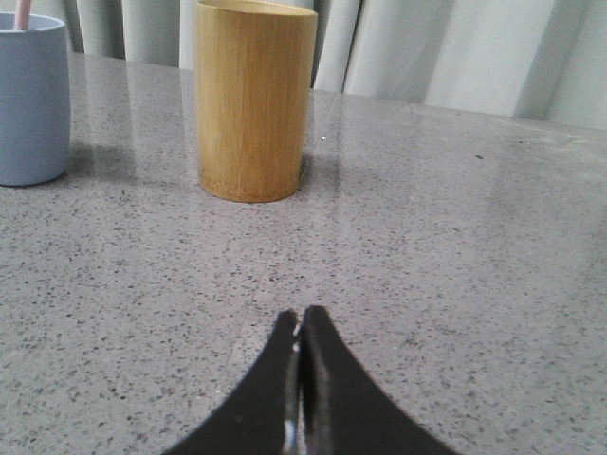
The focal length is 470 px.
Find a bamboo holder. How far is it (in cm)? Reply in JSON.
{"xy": [253, 45], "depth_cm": 28.5}
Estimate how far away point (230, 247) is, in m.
0.285
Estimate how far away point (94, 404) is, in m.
0.181
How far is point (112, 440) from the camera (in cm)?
16.9
